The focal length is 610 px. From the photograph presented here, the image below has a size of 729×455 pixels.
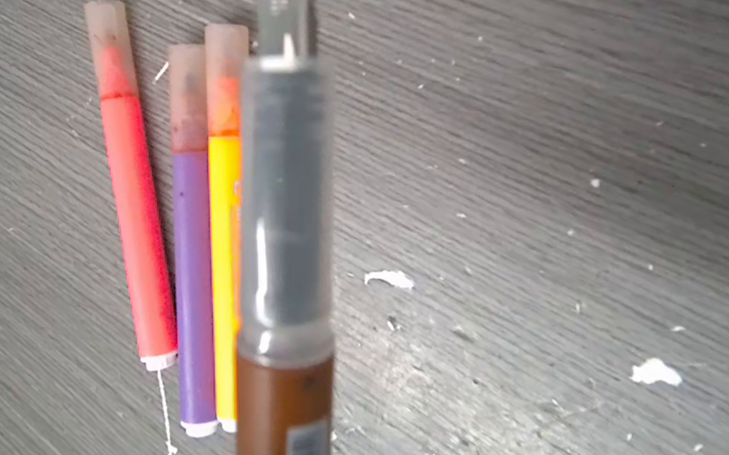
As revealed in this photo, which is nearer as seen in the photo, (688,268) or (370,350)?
(688,268)

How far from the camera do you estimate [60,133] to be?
246 mm

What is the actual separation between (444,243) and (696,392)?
73mm

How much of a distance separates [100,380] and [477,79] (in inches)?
7.56

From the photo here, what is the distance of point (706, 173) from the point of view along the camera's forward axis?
0.546ft

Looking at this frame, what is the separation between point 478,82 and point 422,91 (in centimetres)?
1.7

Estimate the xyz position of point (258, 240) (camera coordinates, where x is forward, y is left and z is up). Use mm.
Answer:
(73, 13, -1)

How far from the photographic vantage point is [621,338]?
0.179 metres

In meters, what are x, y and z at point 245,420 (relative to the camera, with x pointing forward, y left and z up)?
(0.074, 0.015, -0.022)

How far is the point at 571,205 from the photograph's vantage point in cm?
17.9

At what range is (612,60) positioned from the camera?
6.69 inches

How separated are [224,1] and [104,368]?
0.499 ft

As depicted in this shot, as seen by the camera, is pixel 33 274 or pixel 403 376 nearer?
pixel 403 376

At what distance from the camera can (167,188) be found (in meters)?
0.229

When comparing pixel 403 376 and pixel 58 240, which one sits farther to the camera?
pixel 58 240

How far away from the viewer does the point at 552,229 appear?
0.182m

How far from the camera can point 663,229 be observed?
0.172 metres
